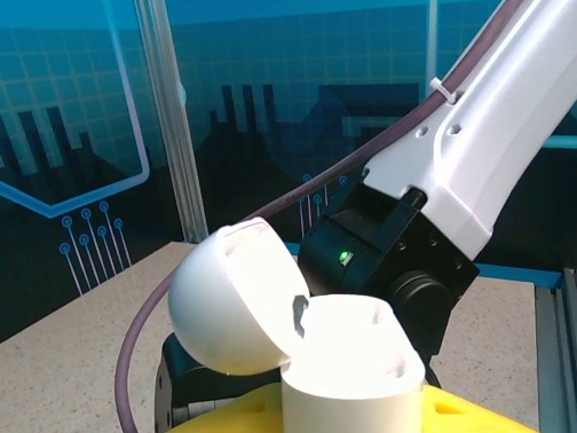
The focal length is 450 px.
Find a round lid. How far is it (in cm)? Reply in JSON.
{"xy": [237, 298], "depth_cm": 6.9}
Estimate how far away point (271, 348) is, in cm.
7.0
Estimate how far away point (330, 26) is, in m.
0.715
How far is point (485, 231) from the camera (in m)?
0.218
